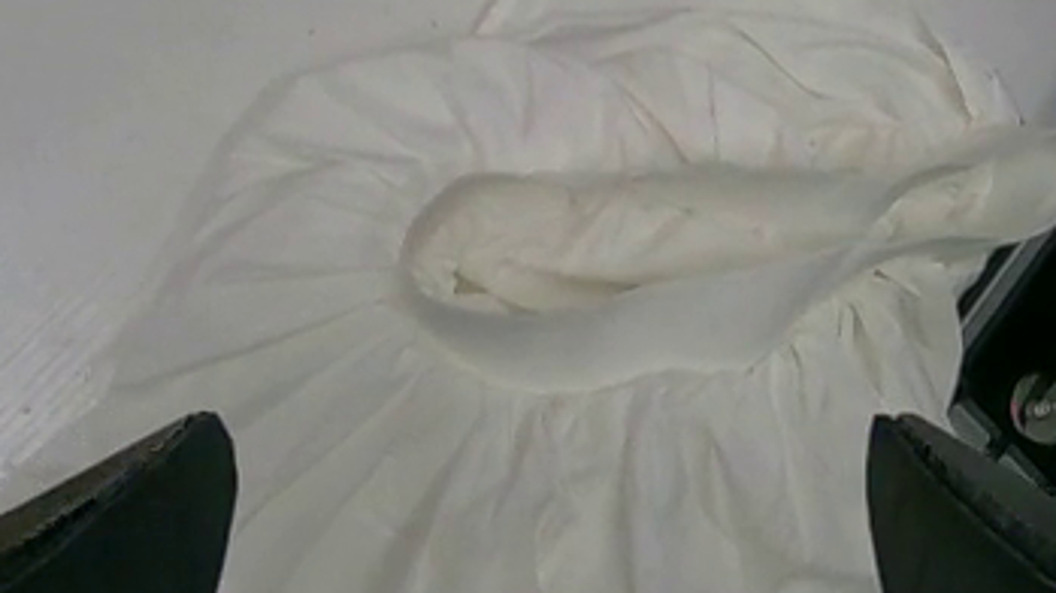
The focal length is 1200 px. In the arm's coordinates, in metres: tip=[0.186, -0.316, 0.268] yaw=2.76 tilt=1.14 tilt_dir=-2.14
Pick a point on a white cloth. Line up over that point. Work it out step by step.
White cloth: pixel (549, 307)
Where the gripper would land: (319, 514)
Offset right in the image: about 0.064 m
Offset up in the image: about 0.063 m
Image right, in the arm's axes = (cos(yaw), sin(yaw)) = (cos(2.76), sin(2.76)) = (-0.928, 0.372)
Image up, in the arm's axes = (-sin(yaw), cos(yaw)) = (-0.372, -0.928)
Move = offset right * image right + offset up * image up = 0.064 * (-0.928, 0.372) + 0.063 * (-0.372, -0.928) = (-0.083, -0.035) m
Target = tip + move = (0.186, -0.316) + (-0.083, -0.035) = (0.103, -0.351) m
Distance to move = sqrt((-0.083)^2 + (-0.035)^2) = 0.090 m
Lined up before the move (within 0.02 m)? 0.090 >= 0.02, so no
